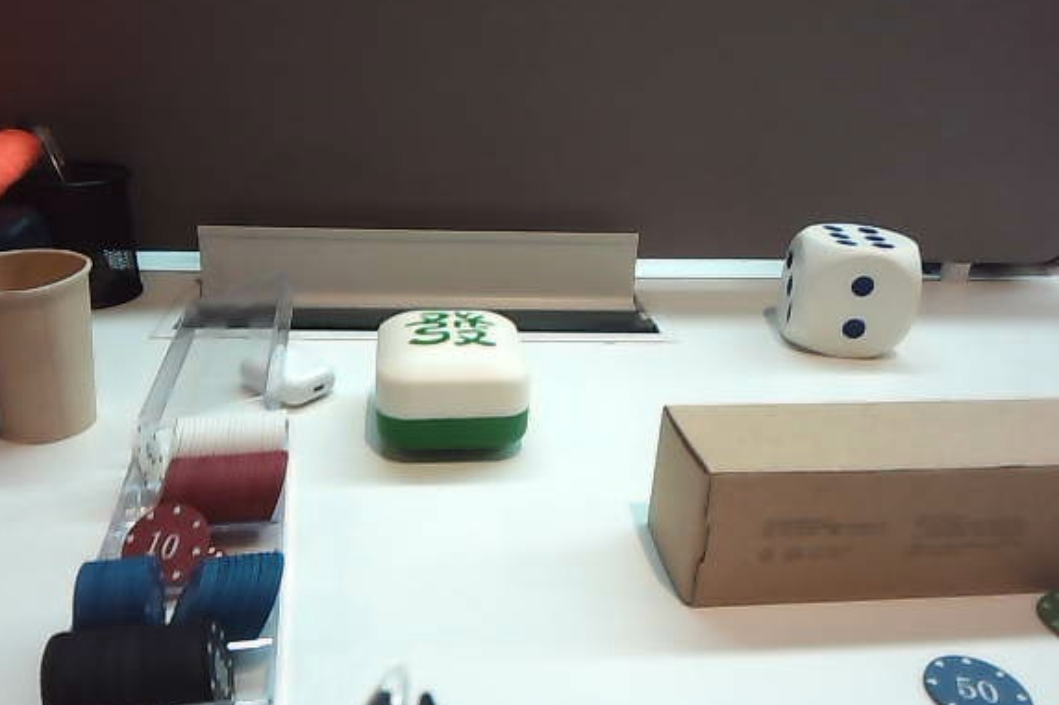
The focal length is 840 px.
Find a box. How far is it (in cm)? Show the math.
Pixel: (856, 500)
Edges: (852, 402), (856, 600)
Size in pixels = sqrt((856 - 852)**2 + (600 - 402)**2) = 198 px
Real size ~ 9.1 cm
Depth = focal length * real size / size in pixels = 840 * 9.1 / 198 = 38.6 cm
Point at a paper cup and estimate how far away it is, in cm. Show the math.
Pixel: (23, 343)
Edges: (15, 251), (20, 443)
Size in pixels = sqrt((20 - 15)**2 + (443 - 251)**2) = 192 px
Real size ~ 10.9 cm
Depth = focal length * real size / size in pixels = 840 * 10.9 / 192 = 47.7 cm
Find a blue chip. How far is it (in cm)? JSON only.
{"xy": [980, 692], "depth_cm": 32.6}
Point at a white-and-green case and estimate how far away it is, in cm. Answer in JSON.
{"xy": [448, 380], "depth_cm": 44.8}
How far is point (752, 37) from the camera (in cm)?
67.2
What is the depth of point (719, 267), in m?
0.767
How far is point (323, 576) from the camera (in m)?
0.381
